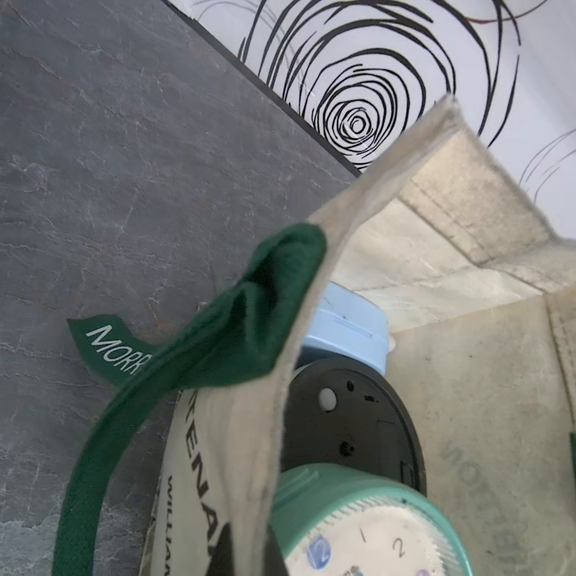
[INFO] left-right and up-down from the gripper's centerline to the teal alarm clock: Right: 52mm, down: 57mm.
